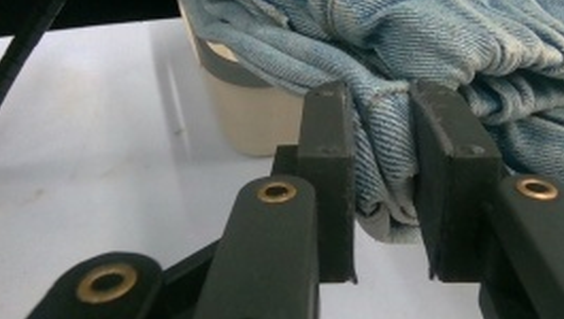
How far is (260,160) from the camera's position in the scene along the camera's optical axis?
34.4 cm

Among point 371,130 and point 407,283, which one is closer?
point 371,130

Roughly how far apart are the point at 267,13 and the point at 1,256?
24.7cm

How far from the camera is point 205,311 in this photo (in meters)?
0.06

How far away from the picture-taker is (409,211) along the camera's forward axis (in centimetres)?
10.3

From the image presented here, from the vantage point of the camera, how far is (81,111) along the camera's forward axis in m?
0.37

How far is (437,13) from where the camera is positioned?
0.338ft

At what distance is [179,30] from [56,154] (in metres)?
0.16

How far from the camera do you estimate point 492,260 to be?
0.251 feet

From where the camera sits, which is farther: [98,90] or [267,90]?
[98,90]

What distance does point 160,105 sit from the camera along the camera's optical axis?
0.38m

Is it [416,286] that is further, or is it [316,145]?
[416,286]

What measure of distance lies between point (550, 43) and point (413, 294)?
201 millimetres

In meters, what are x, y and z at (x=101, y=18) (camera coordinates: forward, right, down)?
(1.243, -0.460, -0.367)

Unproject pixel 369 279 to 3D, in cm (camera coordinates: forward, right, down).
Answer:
(28.2, 5.4, 7.3)

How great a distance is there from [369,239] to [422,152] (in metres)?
0.22

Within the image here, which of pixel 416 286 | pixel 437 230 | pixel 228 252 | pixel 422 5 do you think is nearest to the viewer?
pixel 228 252

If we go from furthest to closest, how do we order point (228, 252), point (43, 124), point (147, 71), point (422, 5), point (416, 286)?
point (147, 71) > point (43, 124) > point (416, 286) > point (422, 5) > point (228, 252)

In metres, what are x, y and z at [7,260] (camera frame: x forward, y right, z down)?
(0.293, -0.156, 0.057)

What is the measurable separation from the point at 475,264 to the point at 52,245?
0.906ft

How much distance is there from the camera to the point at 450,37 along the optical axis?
0.329 feet

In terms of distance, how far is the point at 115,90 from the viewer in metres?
0.39
